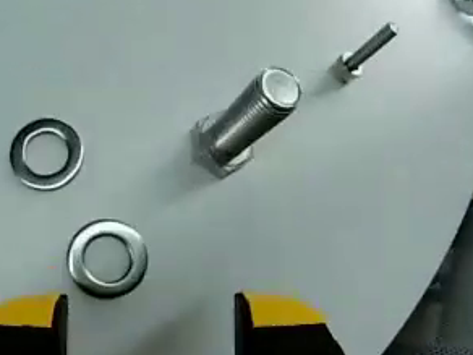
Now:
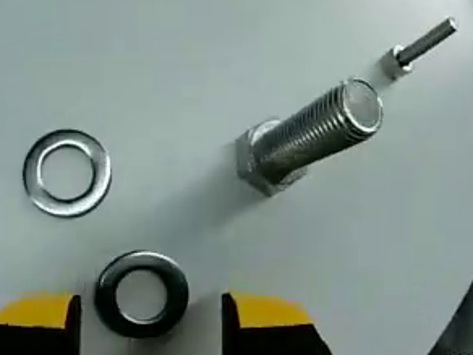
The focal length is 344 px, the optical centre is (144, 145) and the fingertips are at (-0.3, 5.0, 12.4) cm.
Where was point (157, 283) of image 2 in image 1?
[120, 248]
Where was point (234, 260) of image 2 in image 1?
[192, 234]
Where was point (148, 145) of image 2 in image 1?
[117, 132]
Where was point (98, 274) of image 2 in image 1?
[69, 241]
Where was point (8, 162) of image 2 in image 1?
out of view
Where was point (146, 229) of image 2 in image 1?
[113, 200]
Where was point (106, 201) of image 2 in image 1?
[79, 177]
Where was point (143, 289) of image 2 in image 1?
[107, 253]
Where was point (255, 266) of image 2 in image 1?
[211, 241]
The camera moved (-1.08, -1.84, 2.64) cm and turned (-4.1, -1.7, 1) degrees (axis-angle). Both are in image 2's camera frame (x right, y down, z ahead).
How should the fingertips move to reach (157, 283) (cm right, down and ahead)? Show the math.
In image 1: (120, 248)
Lens distortion: small
With the camera's turn undone = (120, 248) rotated by (4.1, 1.7, -1) degrees = (132, 222)
Parallax in y = 222 − 283 = -61 px
Pixels from centre = 222 − 145 = 77 px
Depth = (focal length × move down − pixels from centre × move ahead) / parallax = (344 × (-1.84) − 77 × 2.64) / (-61) = (-632.96 − 203.28) / (-61) = -836.24 / (-61) = 13.7 cm
Right of the camera ≈ 0.5 cm
Down from the camera ≈ 5.8 cm
From the fingertips = (right, down, depth) − fingertips = (0.5, 5.8, 13.7) − (-0.3, 5.0, 12.4) = (0.8, 0.8, 1.3) cm
Between the fingers? maybe
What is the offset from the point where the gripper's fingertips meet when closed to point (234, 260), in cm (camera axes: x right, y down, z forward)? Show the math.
In image 1: (192, 234)
Lens distortion: too large to triangulate
Estimated depth ≈ 13.7 cm
Right of the camera ≈ 3.8 cm
Down from the camera ≈ 4.9 cm
From the fingertips = (right, down, depth) − fingertips = (3.8, 4.9, 13.7) − (-0.3, 5.0, 12.4) = (4.1, -0.1, 1.3) cm
Between the fingers? maybe
